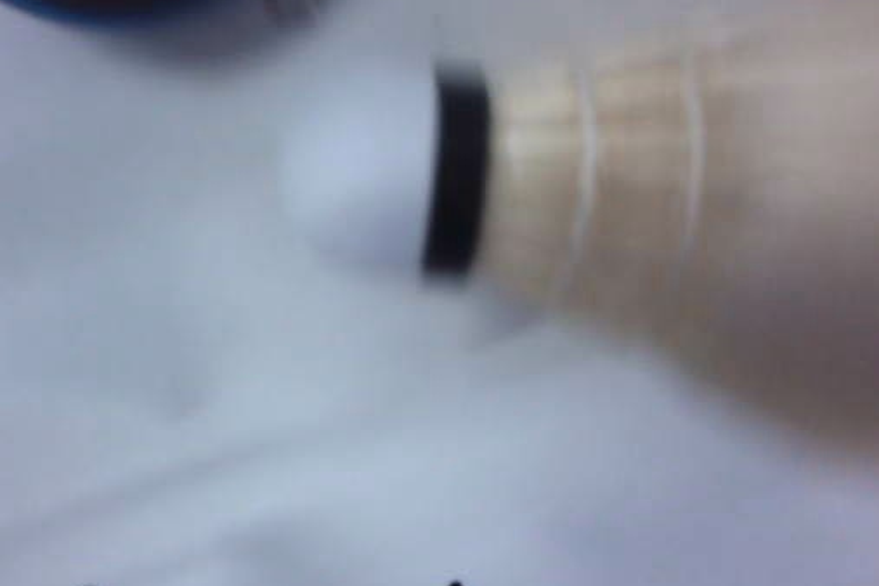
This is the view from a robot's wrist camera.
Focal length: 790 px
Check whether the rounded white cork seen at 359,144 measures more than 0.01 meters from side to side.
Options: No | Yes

Yes

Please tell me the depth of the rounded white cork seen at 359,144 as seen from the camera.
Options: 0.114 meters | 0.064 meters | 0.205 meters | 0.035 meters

0.114 meters

